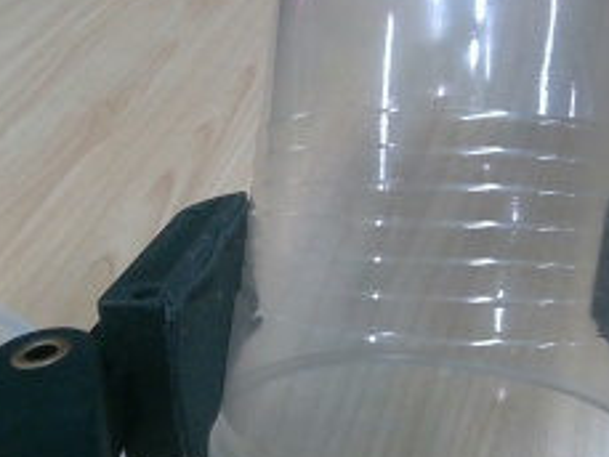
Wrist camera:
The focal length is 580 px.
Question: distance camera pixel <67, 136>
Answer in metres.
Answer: 0.315 m.

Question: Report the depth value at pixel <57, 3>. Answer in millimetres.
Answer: 409 mm.

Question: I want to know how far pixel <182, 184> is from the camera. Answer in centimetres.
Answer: 27.7 cm.

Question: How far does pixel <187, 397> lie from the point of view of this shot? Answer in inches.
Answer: 3.1 in.

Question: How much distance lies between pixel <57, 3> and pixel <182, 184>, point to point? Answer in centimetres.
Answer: 21.7 cm.

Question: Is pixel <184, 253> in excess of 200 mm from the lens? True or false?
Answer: False.

